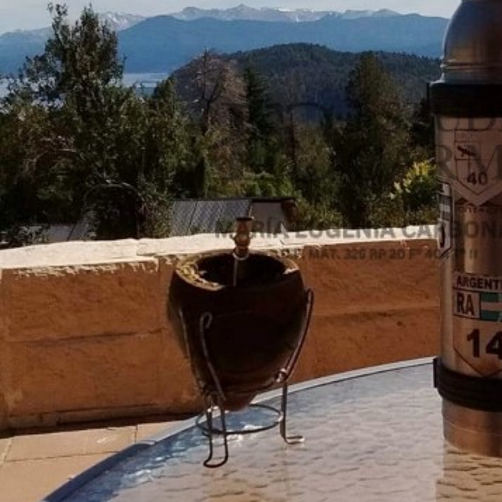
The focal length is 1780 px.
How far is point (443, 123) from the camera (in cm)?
110.1
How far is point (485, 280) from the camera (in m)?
1.095
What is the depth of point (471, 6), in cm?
108.4
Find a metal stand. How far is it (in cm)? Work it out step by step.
Position in the image: (218, 397)
Endpoints: (204, 467), (311, 288)
Size in pixels = √((311 - 204)² + (467 - 288)²) = 209 px
Actual size ≈ 15.2 cm
Distance = focal length × actual size / size in pixels = 1780 × 15.2 / 209 = 129.5 cm
